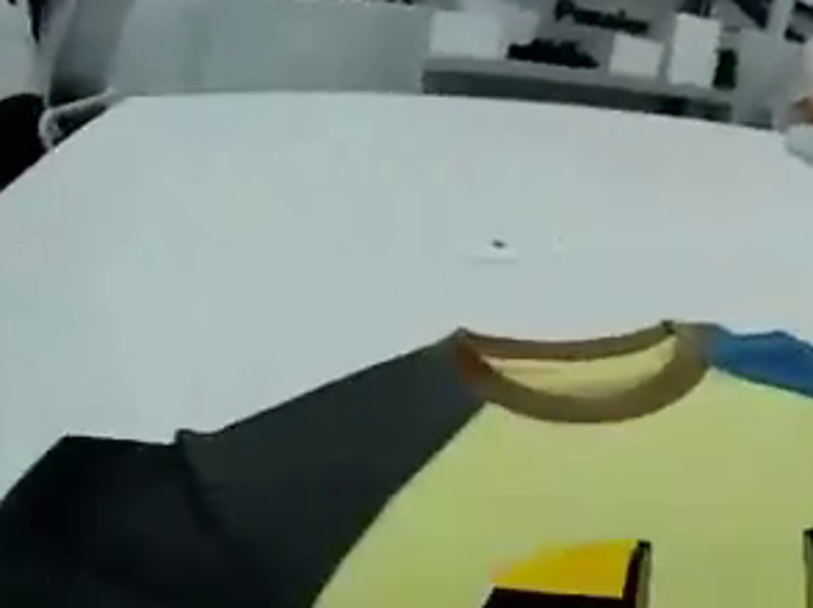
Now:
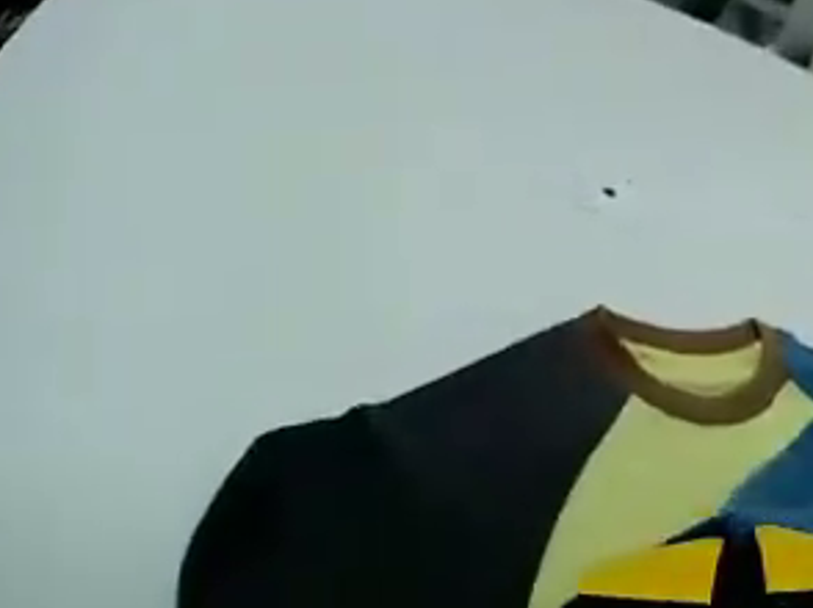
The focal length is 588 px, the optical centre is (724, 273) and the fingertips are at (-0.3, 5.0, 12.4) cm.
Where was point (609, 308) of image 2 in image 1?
[472, 330]
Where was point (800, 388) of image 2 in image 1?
[731, 374]
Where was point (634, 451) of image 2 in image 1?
[496, 455]
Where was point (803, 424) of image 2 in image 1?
[738, 407]
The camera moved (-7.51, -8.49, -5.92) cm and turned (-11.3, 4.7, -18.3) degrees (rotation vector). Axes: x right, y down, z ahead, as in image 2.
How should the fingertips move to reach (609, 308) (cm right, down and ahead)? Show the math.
In image 1: (472, 330)
Lens distortion: large, but it has little effect on this depth
Without the rotation = (472, 330) rotated by (11.3, -4.7, 18.3) degrees = (423, 121)
Parallax in y = 121 - 308 = -187 px
Pixels from centre = 121 - 273 = -152 px
Depth = (focal length * move down - pixels from centre * move ahead) / parallax = (588 * (-8.49) - (-152) * (-5.92)) / (-187) = (-4992.12 - 899.84) / (-187) = -5891.96 / (-187) = 31.5 cm
Right of the camera = (x - centre x) * depth / focal length = (609 - 724) * 31.5 / 588 = -6.2 cm
Down from the camera = (y - centre y) * depth / focal length = (308 - 273) * 31.5 / 588 = 1.9 cm
From the fingertips = (right, down, depth) - fingertips = (-6.2, 1.9, 31.5) - (-0.3, 5.0, 12.4) = (-5.9, -3.1, 19.1) cm
Between the fingers? no
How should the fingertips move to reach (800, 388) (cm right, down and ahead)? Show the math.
In image 1: (731, 374)
Lens distortion: small
Without the rotation = (731, 374) rotated by (11.3, -4.7, 18.3) degrees = (670, 249)
Parallax in y = 249 - 388 = -139 px
Pixels from centre = 249 - 273 = -24 px
Depth = (focal length * move down - pixels from centre * move ahead) / parallax = (588 * (-8.49) - (-24) * (-5.92)) / (-139) = (-4992.12 - 142.08) / (-139) = -5134.2 / (-139) = 36.9 cm
Right of the camera ≈ 4.9 cm
Down from the camera ≈ 7.3 cm
From the fingertips = (right, down, depth) - fingertips = (4.9, 7.3, 36.9) - (-0.3, 5.0, 12.4) = (5.2, 2.3, 24.5) cm
Between the fingers? no
